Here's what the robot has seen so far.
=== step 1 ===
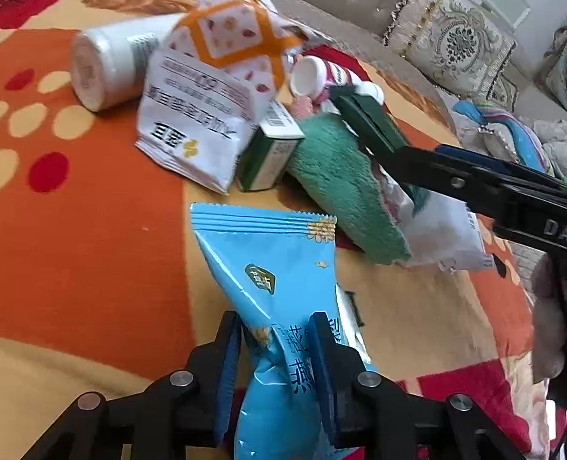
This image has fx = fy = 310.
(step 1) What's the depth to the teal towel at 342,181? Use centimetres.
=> 18.9 centimetres
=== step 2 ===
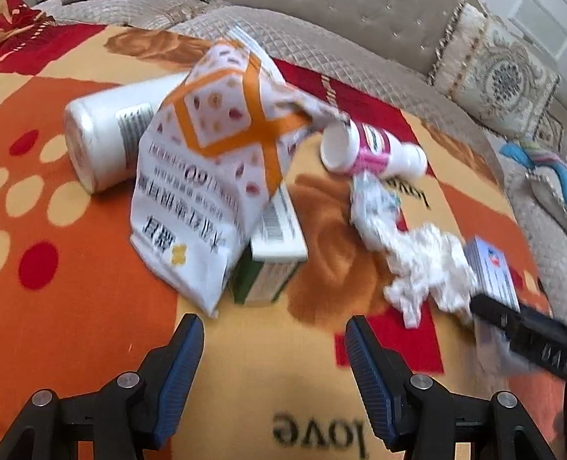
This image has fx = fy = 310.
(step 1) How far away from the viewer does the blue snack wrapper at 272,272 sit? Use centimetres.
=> 11.2 centimetres
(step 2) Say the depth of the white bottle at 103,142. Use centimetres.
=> 14.7 centimetres
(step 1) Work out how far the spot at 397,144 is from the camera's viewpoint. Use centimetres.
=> 16.6 centimetres
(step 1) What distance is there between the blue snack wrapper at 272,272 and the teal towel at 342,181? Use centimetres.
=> 9.8 centimetres
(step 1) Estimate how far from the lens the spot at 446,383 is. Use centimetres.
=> 18.2 centimetres
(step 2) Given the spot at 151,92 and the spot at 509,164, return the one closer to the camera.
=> the spot at 151,92
